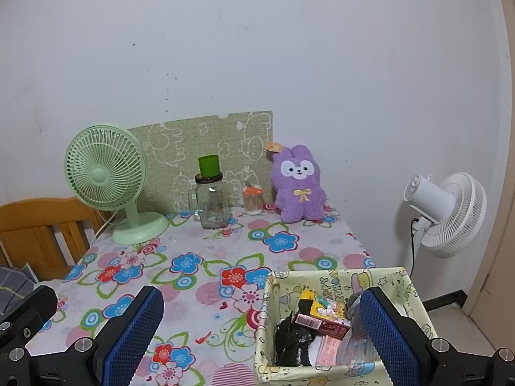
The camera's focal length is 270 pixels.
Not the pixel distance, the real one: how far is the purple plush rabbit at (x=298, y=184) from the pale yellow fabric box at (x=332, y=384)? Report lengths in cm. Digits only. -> 53.0
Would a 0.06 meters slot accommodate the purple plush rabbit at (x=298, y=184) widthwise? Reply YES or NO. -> NO
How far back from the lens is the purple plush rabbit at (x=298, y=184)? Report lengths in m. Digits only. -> 0.685
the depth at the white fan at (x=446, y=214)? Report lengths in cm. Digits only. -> 66.8
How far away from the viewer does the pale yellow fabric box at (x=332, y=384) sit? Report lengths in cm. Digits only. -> 22.1
